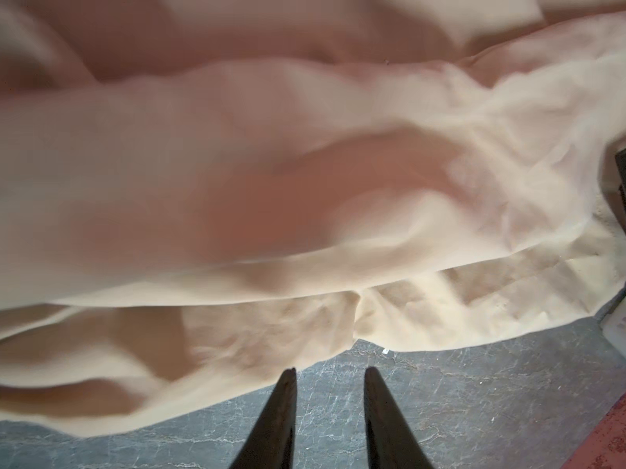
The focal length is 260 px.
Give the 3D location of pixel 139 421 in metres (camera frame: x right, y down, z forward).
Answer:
(-0.081, 0.082, 0.130)

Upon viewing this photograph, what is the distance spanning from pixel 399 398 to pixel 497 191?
0.216 m

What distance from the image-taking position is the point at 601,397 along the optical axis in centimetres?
46.3

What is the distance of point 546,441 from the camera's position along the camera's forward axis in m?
0.449

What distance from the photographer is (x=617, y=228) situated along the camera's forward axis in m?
0.247

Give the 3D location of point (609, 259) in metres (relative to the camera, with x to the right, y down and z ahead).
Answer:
(0.310, 0.025, 0.254)

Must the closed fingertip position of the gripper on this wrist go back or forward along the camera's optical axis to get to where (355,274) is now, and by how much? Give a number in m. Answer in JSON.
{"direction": "forward", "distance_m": 0.050}

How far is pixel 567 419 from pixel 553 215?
49.6 cm

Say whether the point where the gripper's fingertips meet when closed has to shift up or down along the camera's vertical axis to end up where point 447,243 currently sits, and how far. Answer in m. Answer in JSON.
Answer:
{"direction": "up", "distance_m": 0.045}

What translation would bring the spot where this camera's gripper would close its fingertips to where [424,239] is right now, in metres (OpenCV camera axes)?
(0.057, -0.048, 0.050)

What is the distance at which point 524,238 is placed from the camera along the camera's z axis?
0.176 meters

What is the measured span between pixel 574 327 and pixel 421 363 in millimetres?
261

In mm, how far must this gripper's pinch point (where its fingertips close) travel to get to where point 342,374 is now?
153

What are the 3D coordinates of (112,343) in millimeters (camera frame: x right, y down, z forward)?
(-83, 43, 116)

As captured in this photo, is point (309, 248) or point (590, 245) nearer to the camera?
point (309, 248)

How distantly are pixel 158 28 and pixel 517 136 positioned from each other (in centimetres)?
20.4

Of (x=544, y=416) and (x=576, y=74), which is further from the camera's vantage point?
(x=544, y=416)

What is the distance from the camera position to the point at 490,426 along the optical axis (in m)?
0.356

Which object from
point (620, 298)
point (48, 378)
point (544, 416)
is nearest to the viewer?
point (48, 378)

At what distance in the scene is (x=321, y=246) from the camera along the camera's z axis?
13.1cm

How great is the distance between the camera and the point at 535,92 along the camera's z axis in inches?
6.12

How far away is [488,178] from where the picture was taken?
15.7cm

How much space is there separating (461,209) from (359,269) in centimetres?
6.6

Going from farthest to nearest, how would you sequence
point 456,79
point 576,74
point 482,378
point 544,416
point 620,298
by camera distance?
point 544,416 → point 620,298 → point 482,378 → point 576,74 → point 456,79

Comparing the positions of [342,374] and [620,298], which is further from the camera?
[620,298]

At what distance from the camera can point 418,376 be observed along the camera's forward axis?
0.266 metres

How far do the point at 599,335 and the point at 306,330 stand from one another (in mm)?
499
